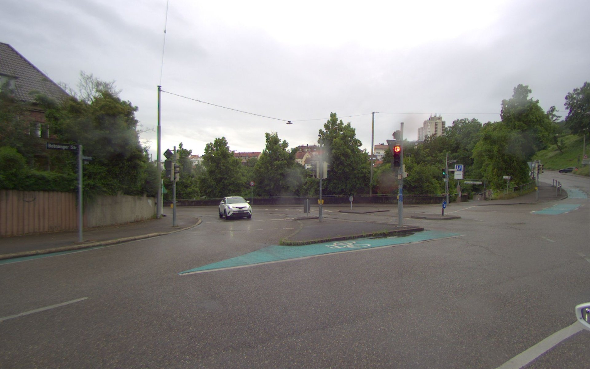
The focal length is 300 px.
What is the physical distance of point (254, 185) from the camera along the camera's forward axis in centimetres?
4317

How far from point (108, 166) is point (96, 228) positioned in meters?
3.17

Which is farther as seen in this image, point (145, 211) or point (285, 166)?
point (285, 166)

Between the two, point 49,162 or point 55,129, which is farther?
point 49,162

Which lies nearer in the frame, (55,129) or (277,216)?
(55,129)

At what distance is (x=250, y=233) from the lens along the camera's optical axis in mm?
11162

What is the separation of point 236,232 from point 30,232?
7.51m

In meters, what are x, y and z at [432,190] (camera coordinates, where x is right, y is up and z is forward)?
(13.62, -0.34, 30.49)

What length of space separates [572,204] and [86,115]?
28562 millimetres

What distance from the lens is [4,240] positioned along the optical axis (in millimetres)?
9182

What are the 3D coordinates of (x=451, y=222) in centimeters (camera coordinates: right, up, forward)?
(673, -150, 1317)

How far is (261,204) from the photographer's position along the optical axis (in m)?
37.3

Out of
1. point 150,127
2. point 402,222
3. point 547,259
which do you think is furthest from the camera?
point 150,127

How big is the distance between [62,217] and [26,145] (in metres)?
8.47

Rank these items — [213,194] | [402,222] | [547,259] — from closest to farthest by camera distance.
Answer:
[547,259], [402,222], [213,194]

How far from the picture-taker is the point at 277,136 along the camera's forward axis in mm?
41487

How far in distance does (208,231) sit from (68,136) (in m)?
7.15

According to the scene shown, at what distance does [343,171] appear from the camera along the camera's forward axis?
34734 millimetres

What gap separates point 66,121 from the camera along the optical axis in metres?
11.7

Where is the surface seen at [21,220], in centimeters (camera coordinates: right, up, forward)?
(-1017, -119, 1115)

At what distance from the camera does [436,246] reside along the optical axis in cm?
801

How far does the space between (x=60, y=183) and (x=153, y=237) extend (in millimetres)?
5285

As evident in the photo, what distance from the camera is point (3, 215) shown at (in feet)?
35.0
